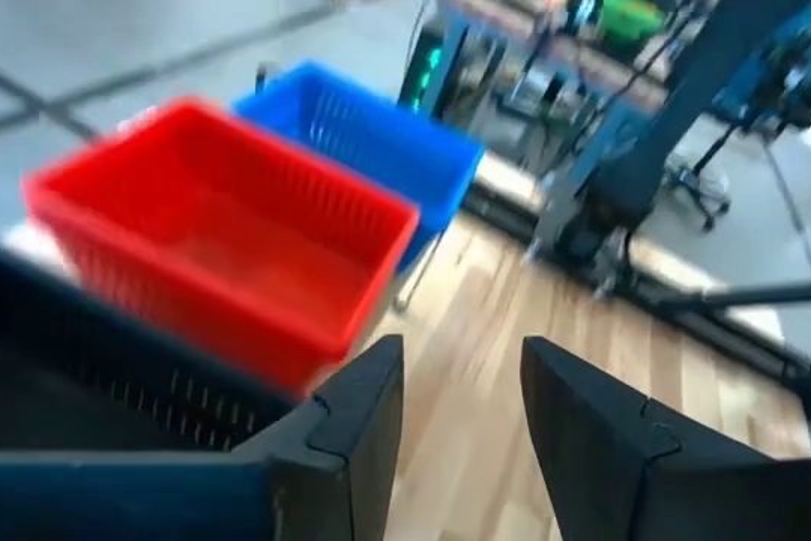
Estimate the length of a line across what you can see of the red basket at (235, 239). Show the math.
True size ≈ 15.2 cm
Opposite edges: (72, 158), (372, 308)
Size in pixels = sqrt((372 - 72)^2 + (308 - 158)^2) = 335 px
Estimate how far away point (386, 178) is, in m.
0.400
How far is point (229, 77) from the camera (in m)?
2.142
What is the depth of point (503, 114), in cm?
262.3
